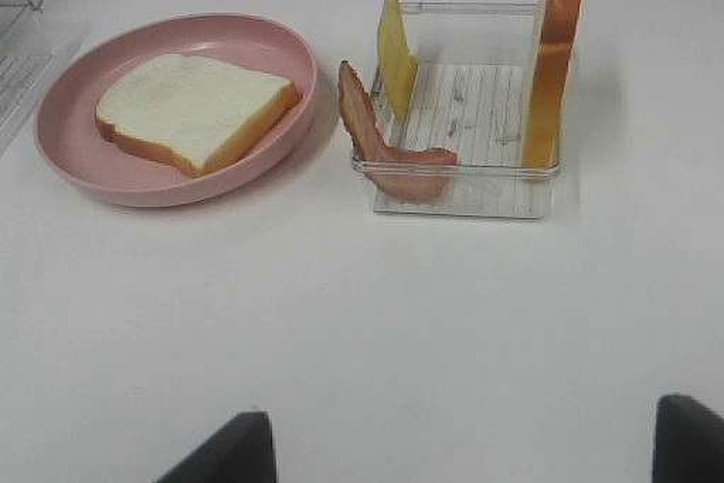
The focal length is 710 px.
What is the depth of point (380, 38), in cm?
50.4
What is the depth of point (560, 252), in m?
0.45
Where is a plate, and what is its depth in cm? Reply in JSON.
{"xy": [257, 43], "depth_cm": 58.8}
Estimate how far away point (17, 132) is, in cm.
55.4
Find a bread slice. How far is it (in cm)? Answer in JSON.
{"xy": [187, 111], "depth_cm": 51.7}
